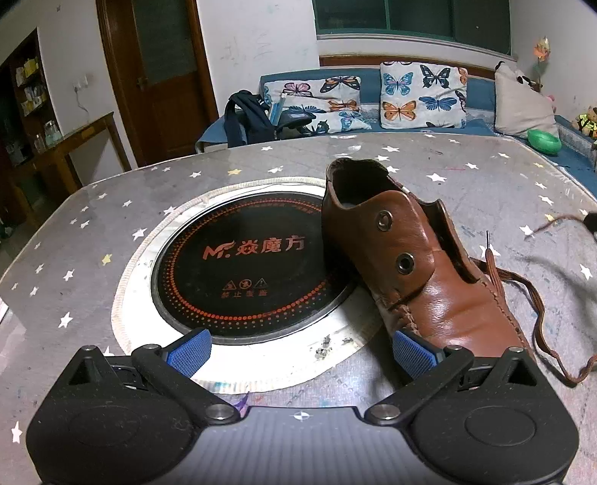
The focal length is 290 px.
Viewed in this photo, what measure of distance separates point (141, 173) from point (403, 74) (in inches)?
64.21

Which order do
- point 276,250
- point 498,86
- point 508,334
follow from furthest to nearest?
point 498,86 → point 276,250 → point 508,334

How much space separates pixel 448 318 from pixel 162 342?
0.220m

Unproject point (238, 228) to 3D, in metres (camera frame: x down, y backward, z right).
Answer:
(-0.017, -0.333, -0.072)

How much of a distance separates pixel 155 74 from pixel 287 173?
2283 millimetres

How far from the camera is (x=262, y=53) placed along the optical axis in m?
1.622

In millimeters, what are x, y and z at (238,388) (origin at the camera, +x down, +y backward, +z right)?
(100, -175, -42)

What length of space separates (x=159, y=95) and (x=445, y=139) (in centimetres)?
232.4

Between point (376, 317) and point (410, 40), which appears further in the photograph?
point (410, 40)

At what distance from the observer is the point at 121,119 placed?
185.5 centimetres

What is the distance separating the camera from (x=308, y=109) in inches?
61.19

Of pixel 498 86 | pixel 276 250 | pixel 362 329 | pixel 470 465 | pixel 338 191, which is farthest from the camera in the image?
pixel 498 86

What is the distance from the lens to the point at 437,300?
0.472 feet

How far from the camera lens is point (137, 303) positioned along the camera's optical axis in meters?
0.252

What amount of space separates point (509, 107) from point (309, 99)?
1416 mm

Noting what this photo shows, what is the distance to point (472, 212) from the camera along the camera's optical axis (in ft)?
0.985

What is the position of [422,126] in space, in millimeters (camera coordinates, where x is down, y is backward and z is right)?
(-717, -1501, 742)

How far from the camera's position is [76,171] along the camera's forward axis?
2.075 m

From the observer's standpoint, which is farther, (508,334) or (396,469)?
(508,334)

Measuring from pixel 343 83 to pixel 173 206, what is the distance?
154.6 centimetres

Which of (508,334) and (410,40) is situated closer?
(508,334)

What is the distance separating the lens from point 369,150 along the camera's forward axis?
1.541 ft

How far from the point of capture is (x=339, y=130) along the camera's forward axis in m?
1.509
